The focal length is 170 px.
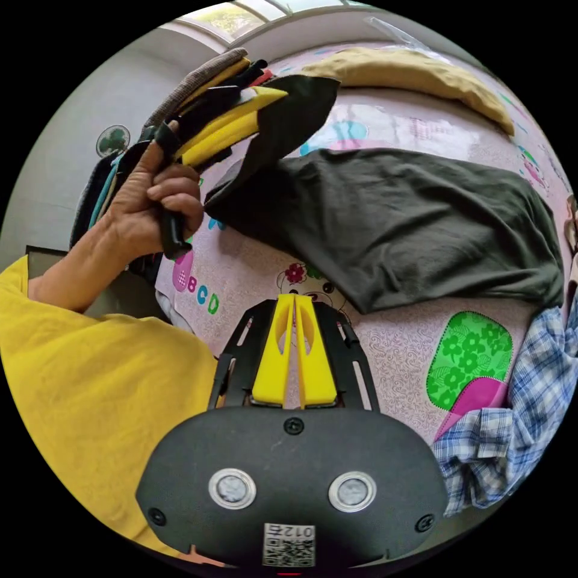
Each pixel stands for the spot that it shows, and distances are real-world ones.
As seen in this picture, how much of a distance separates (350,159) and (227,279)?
361 millimetres

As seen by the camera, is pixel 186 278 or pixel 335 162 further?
pixel 186 278

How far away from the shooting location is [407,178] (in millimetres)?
194

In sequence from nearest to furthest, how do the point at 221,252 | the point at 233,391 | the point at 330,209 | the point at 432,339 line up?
the point at 233,391
the point at 432,339
the point at 330,209
the point at 221,252

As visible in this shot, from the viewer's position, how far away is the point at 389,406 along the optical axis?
0.190m

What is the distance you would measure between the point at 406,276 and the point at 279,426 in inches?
8.79

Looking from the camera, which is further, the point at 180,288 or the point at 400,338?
the point at 180,288

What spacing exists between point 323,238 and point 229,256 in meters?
0.235

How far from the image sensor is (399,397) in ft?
0.610

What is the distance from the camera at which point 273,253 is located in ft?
1.055

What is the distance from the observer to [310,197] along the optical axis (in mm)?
274

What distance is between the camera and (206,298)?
0.401 meters

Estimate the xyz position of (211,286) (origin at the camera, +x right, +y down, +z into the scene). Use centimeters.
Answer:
(-19.9, -1.7, 39.8)

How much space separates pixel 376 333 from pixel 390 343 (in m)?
0.025

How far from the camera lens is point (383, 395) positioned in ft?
0.645

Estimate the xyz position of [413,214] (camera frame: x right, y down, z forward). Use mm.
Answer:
(179, -115, 188)

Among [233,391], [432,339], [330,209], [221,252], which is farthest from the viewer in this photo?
[221,252]

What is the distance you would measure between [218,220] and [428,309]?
47.5 cm

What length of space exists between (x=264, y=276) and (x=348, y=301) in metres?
0.165

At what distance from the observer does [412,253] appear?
18.7cm

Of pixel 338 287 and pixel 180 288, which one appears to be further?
pixel 180 288

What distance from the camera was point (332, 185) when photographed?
0.848 ft

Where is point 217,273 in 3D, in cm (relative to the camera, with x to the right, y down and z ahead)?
(-18.0, -4.9, 39.2)
